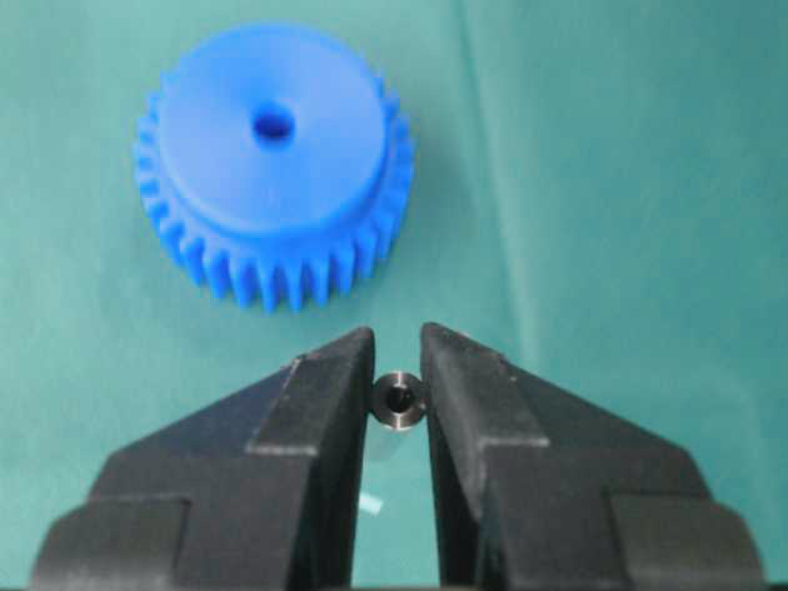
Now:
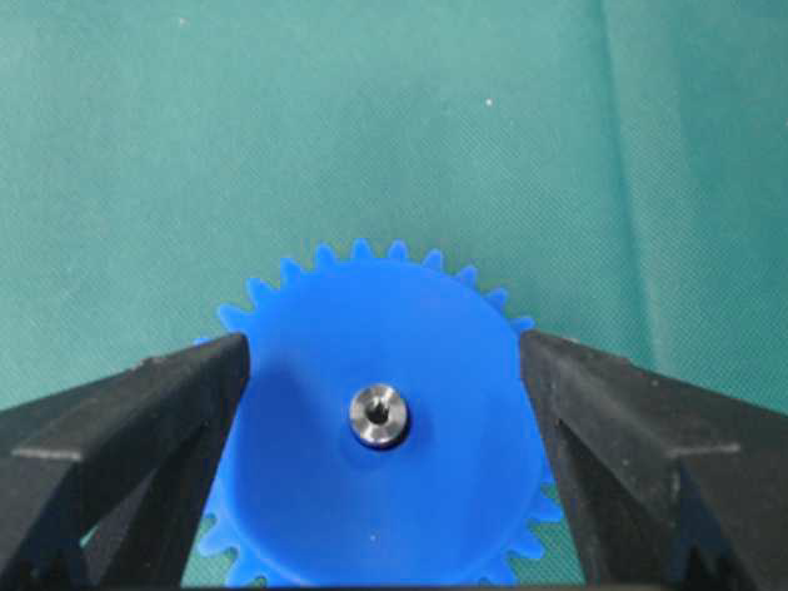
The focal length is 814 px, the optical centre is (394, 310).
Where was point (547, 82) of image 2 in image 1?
out of view
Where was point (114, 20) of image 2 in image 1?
out of view
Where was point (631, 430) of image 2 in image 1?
on the gripper
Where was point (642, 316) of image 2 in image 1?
[472, 78]
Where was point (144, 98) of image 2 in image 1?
out of view
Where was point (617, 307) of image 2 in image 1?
[454, 73]
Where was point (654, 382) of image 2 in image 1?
on the gripper
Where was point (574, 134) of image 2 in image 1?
out of view
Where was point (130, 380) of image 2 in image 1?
on the gripper
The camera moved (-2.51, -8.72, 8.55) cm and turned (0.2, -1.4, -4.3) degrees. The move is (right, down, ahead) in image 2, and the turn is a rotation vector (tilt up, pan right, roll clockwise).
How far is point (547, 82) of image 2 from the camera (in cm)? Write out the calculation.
Same point in image 1: out of view, so can't triangulate
Depth by eye ≈ 24.9 cm
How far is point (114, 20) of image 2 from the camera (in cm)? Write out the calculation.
Same point in image 1: out of view, so can't triangulate
Depth by eye ≈ 24.1 cm
